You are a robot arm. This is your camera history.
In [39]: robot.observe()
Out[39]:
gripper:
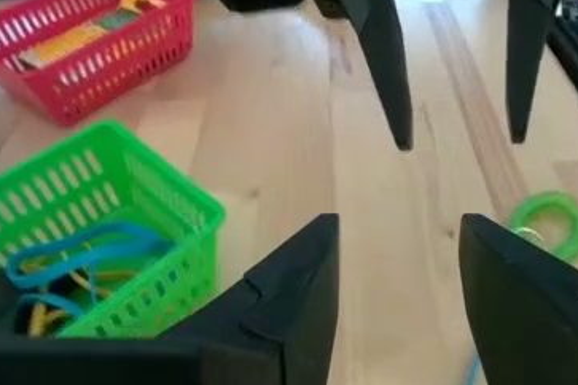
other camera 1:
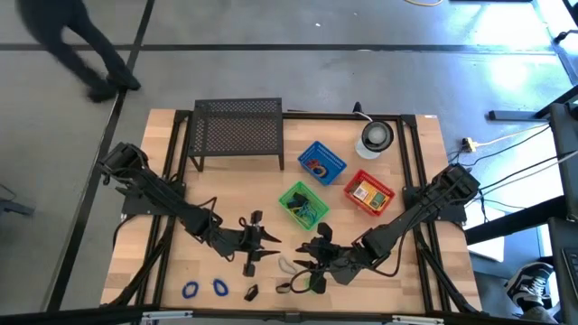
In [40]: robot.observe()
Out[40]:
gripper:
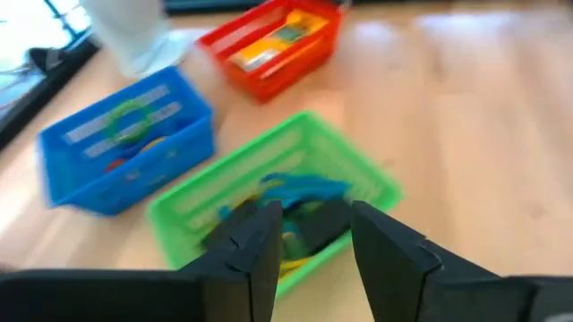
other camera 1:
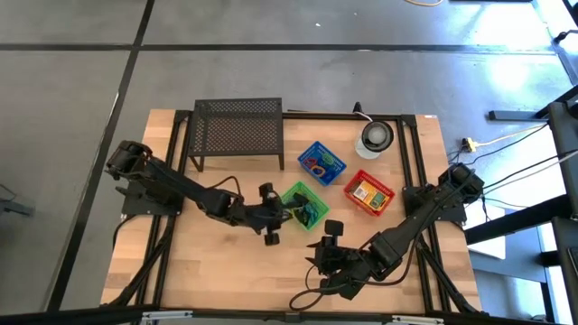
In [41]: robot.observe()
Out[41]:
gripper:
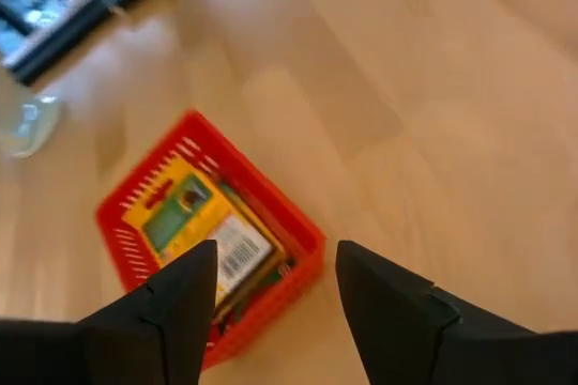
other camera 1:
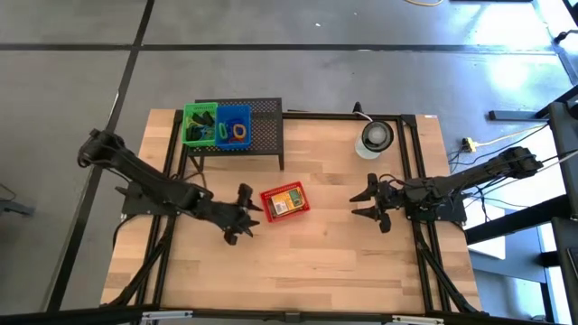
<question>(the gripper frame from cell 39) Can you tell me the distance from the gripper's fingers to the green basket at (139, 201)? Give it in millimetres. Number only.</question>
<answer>239</answer>
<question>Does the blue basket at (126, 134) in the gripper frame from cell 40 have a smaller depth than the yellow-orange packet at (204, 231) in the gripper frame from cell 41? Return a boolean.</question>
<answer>false</answer>
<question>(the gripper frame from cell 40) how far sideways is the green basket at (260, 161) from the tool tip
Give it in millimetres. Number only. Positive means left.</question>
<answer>+36</answer>
